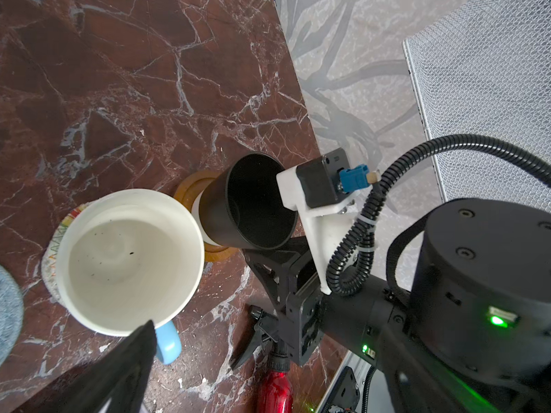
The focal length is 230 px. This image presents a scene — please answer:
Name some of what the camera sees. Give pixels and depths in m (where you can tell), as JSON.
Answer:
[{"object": "amber-brown coaster", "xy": [192, 184], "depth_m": 0.280}, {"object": "black cup", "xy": [251, 207]}, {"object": "beige coaster", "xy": [52, 250]}, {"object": "light blue cup", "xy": [130, 261], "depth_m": 0.222}]

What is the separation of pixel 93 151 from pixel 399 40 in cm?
50.4

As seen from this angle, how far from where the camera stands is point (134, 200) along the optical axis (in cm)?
15.6

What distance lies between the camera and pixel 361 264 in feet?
0.554

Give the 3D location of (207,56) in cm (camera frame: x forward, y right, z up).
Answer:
(33.2, -9.9, 20.3)

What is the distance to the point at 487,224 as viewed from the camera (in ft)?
0.358

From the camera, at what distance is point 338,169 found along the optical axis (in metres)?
0.159

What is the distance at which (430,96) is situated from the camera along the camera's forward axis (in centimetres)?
42.0

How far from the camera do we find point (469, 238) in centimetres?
10.5

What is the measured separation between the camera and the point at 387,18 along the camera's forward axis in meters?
0.425

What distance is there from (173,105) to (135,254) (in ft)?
0.570

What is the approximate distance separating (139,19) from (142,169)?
0.172 m

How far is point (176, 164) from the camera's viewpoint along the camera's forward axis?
0.278m

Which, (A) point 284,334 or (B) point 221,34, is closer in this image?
(A) point 284,334

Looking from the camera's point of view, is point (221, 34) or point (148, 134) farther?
point (221, 34)

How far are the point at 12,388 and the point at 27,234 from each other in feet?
0.354

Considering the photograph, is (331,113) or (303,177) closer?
(303,177)

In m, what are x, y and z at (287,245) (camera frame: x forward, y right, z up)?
(0.227, 0.011, -0.036)
